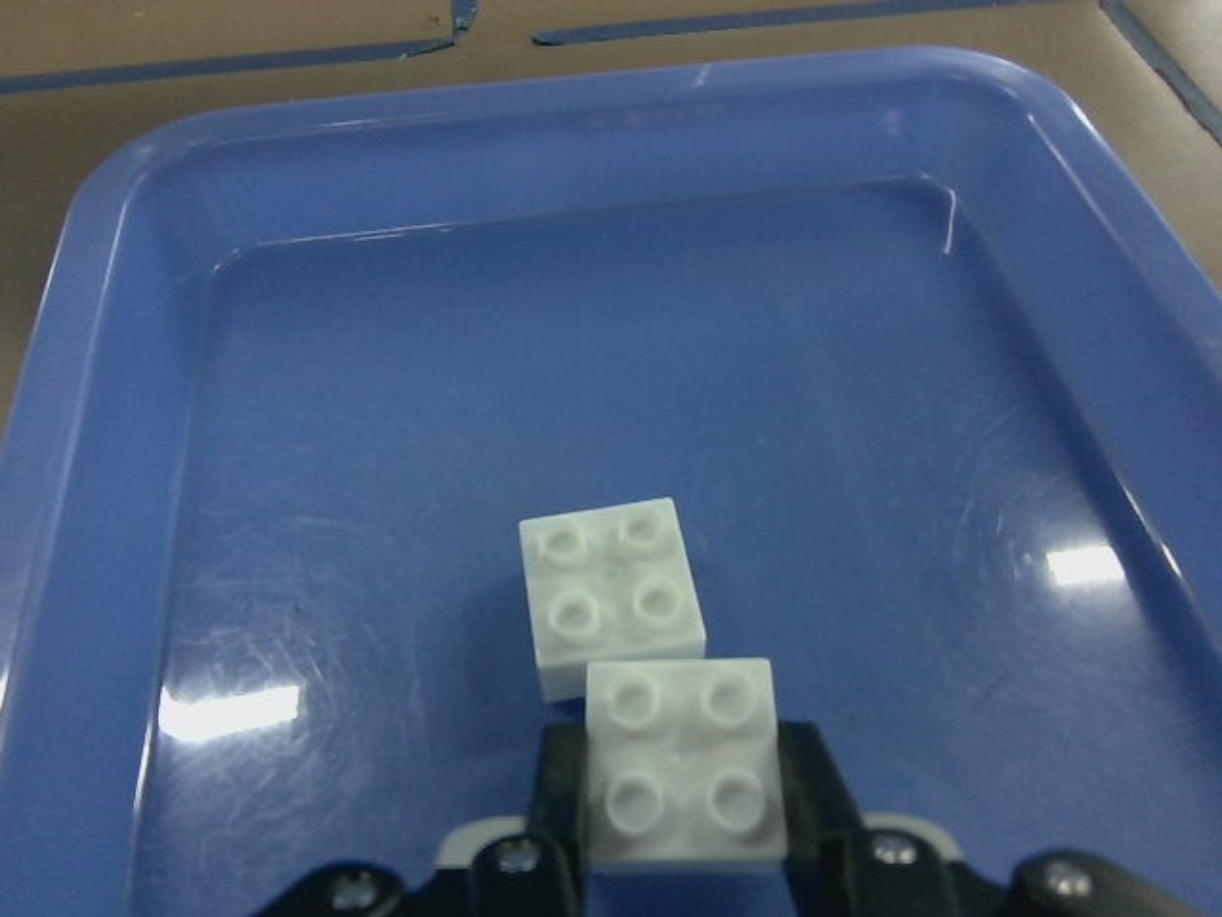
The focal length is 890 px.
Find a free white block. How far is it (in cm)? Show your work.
Location: (608, 577)
Edges: (530, 612), (691, 580)
Size in the image = √((691 - 530)² + (612 - 580)²) = 164 px
True size ≈ 3.2 cm
Distance from the camera = focal length · true size / size in the image = 890 · 3.2 / 164 = 17.4 cm
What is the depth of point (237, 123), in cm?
23.9
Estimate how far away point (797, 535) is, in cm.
20.1
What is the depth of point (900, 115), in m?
0.260
